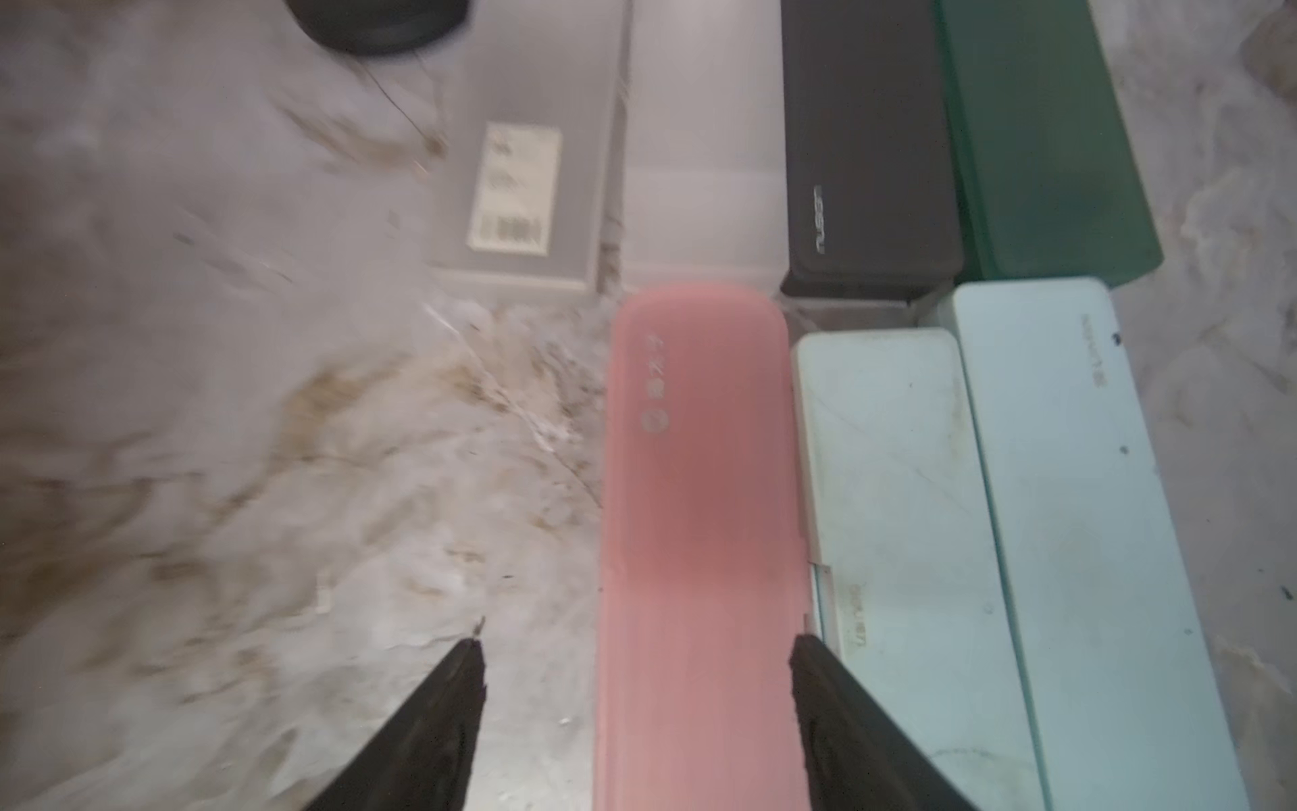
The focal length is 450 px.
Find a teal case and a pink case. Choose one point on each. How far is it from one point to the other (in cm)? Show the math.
Teal case: pixel (902, 545), depth ≈ 16.2 cm
Pink case: pixel (704, 601), depth ≈ 16.6 cm
Gap across the image ≈ 7.3 cm
Depth gap = 16.6 − 16.2 = 0.4 cm
Straight-line distance = √(gap across the image² + depth gap²) = √(7.3² + 0.4²) = 7.3 cm
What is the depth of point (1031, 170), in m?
0.186
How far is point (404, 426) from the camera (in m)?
0.197
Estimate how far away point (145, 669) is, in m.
0.178
